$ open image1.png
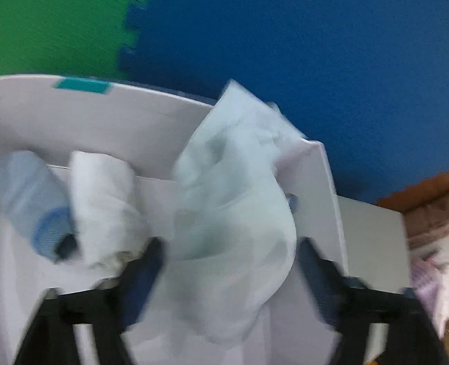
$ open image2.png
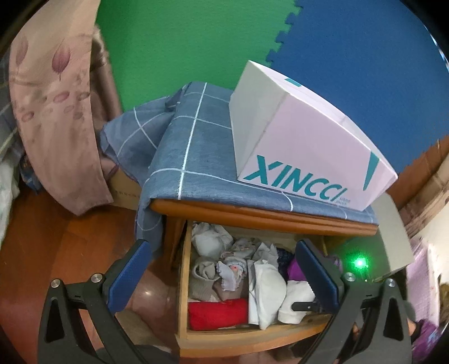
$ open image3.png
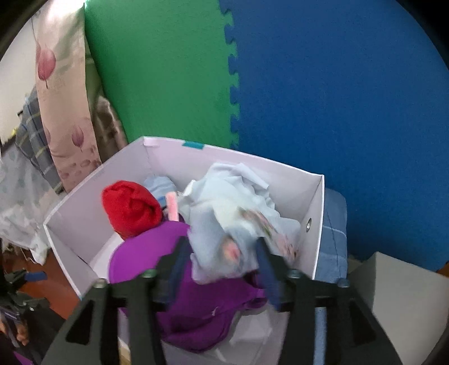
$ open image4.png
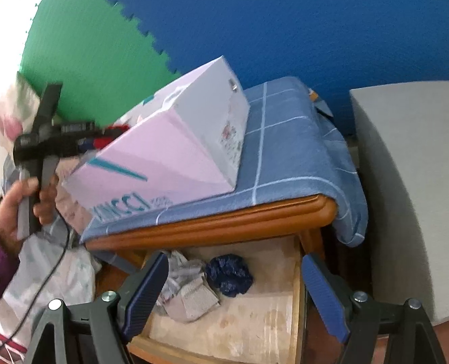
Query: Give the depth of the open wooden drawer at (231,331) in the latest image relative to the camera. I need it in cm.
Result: 30.9 cm
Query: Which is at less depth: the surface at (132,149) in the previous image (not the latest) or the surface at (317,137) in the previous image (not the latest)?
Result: the surface at (132,149) in the previous image (not the latest)
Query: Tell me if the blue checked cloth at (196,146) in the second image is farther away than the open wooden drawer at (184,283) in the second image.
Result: no
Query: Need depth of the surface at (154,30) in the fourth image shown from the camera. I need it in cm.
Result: 42.8 cm
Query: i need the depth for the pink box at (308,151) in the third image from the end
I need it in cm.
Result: 16.6 cm
